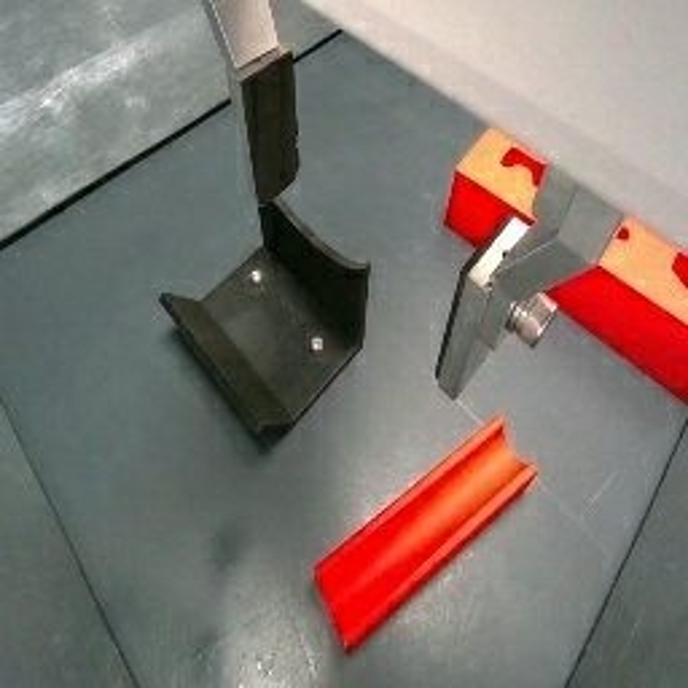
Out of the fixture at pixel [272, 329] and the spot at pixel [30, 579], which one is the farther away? fixture at pixel [272, 329]
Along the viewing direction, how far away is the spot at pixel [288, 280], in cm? 36
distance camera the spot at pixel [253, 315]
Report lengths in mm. 348
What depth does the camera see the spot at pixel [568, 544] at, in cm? 28
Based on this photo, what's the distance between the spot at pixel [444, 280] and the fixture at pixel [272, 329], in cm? 16
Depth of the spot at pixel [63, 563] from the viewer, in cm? 26
